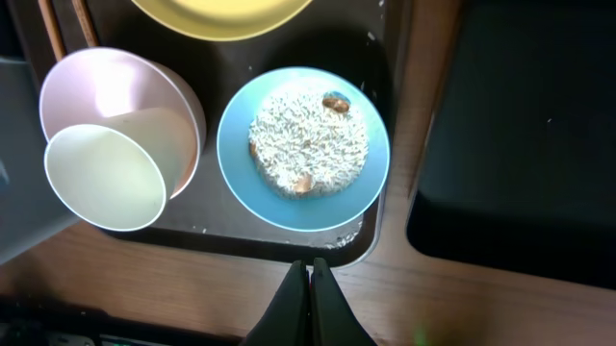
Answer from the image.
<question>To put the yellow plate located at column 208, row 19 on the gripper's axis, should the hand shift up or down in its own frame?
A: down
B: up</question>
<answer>B: up</answer>
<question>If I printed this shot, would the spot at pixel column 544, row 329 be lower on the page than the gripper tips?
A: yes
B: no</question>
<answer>A: yes</answer>
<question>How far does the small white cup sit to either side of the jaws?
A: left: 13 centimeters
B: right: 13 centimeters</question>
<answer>A: left: 13 centimeters</answer>
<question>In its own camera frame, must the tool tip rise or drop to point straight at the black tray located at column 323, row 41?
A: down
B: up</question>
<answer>B: up</answer>
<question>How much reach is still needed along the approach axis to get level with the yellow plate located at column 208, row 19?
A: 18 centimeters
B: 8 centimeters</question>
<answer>A: 18 centimeters</answer>
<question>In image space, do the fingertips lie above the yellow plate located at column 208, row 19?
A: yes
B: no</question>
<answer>B: no</answer>
